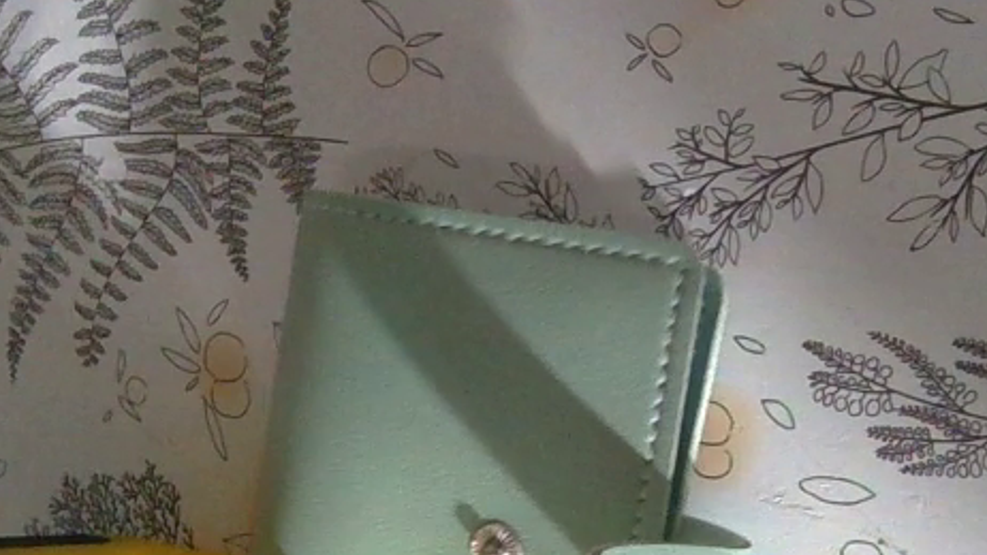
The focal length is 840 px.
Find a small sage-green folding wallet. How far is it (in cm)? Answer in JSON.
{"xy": [494, 378], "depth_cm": 12.9}
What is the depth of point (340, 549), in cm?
13.8
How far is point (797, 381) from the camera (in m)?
0.134
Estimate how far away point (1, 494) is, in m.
0.188
